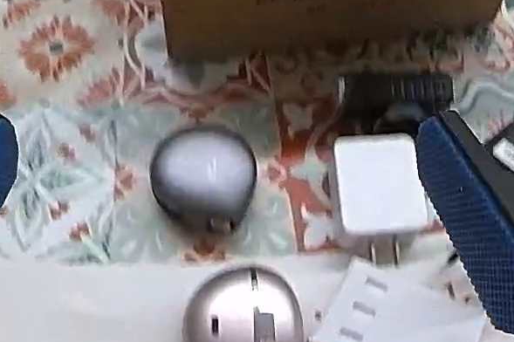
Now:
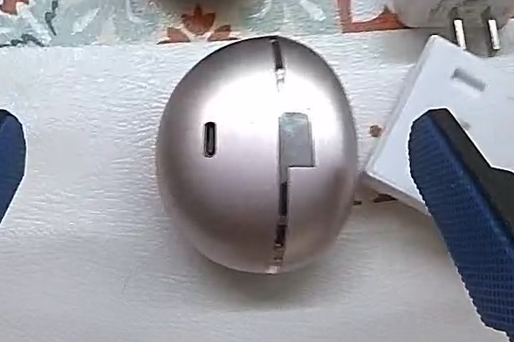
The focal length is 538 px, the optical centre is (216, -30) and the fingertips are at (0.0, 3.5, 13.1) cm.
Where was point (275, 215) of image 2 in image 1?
out of view
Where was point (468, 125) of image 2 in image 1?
[374, 312]
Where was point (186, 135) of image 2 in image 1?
[199, 324]
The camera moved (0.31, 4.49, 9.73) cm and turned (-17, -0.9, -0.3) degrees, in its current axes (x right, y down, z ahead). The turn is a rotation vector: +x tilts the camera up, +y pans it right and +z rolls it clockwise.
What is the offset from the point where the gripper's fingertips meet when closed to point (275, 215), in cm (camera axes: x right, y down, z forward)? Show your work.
In image 1: out of view, so can't triangulate
Estimated depth ~ 11.3 cm
Right of the camera ~ 1.3 cm
Down from the camera ~ 5.6 cm
From the fingertips = (right, down, depth) - fingertips = (1.3, 5.6, 11.3) - (0.0, 3.5, 13.1) = (1.3, 2.1, -1.8) cm
Between the fingers? maybe
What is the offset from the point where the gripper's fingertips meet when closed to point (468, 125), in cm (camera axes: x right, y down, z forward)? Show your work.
In image 1: (374, 312)
Lens distortion: too large to triangulate
Estimated depth ~ 13.3 cm
Right of the camera ~ 7.0 cm
Down from the camera ~ 4.3 cm
From the fingertips = (right, down, depth) - fingertips = (7.0, 4.3, 13.3) - (0.0, 3.5, 13.1) = (7.0, 0.8, 0.2) cm
Between the fingers? no
